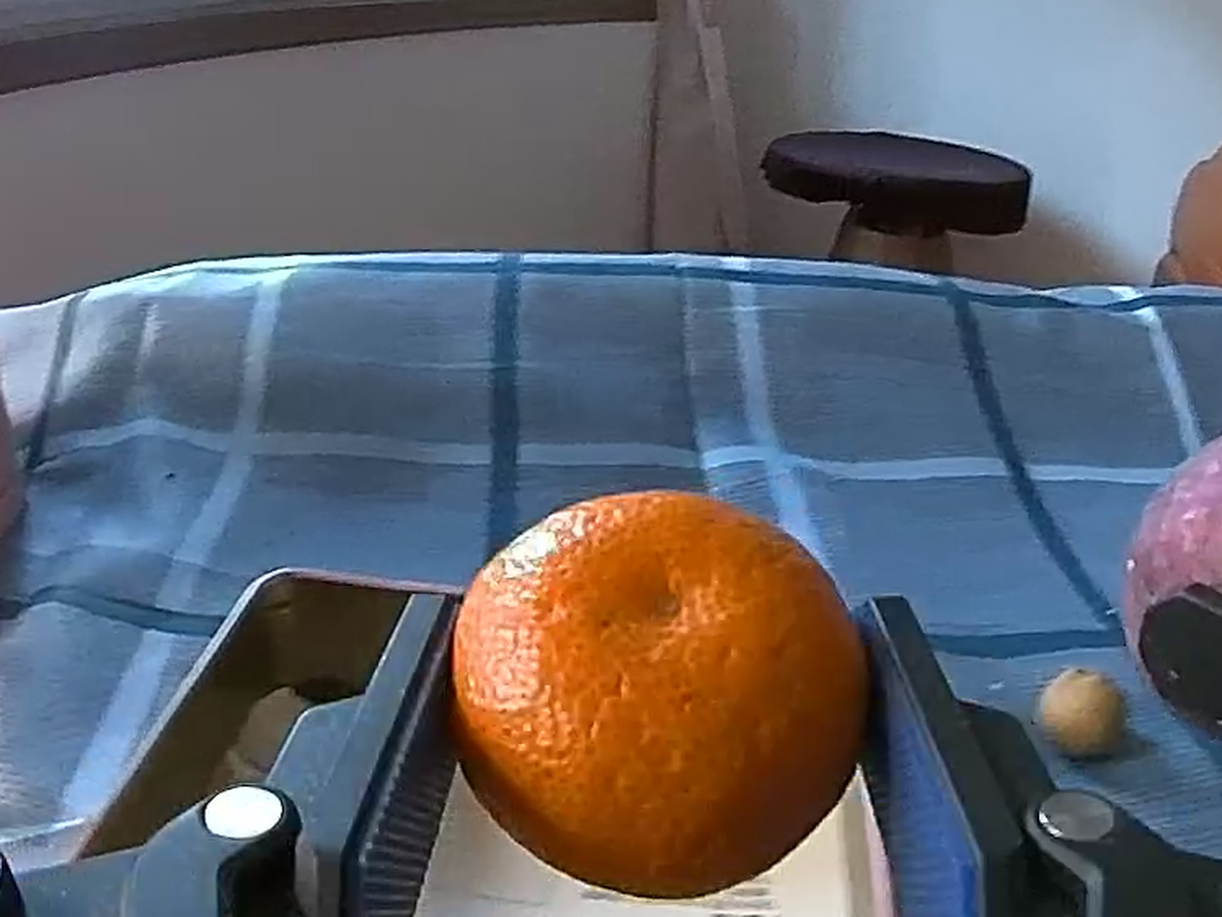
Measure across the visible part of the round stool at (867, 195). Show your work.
Real size ≈ 57.9 cm
Opposite edges: (767, 181), (1025, 219)
Size in the image = √((1025 - 767)² + (219 - 181)²) = 261 px
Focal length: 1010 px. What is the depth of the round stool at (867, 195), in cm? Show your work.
Depth = focal length · real size / size in the image = 1010 · 57.9 / 261 = 224.1 cm
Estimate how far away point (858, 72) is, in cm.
256.1
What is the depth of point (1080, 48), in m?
2.285
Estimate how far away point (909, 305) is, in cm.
44.6
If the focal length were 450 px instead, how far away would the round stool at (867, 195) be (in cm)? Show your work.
Depth = focal length · real size / size in the image = 450 · 57.9 / 261 = 99.8 cm
